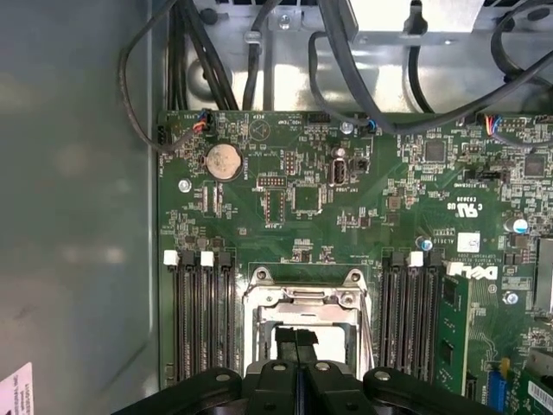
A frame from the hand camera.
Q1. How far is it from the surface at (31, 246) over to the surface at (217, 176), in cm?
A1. Approximately 10.6 centimeters.

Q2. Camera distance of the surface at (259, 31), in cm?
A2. That's 20.9 centimeters.

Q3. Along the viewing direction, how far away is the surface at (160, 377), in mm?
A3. Its depth is about 217 millimeters.

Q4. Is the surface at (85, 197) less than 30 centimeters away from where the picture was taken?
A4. yes

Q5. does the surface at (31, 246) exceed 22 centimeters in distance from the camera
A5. no

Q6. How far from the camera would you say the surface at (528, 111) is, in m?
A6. Estimated at 0.211 meters.

